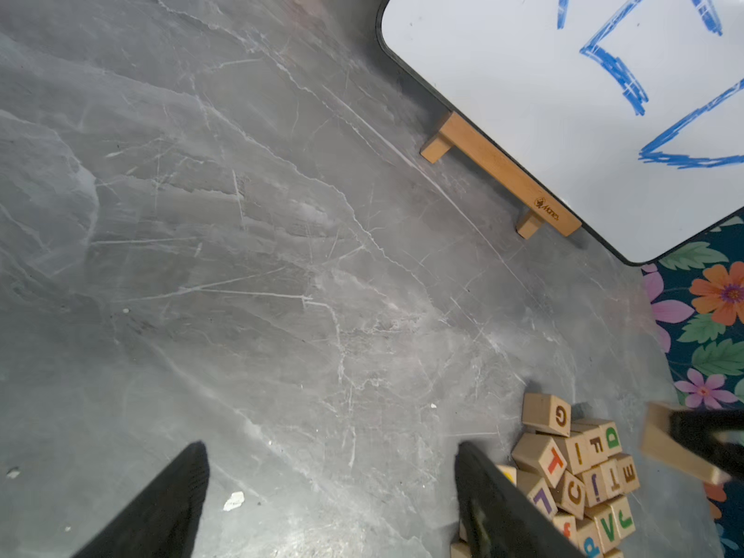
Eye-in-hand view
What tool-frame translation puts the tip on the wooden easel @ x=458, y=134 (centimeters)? right: 12.3, up: 6.9, forward: 28.0
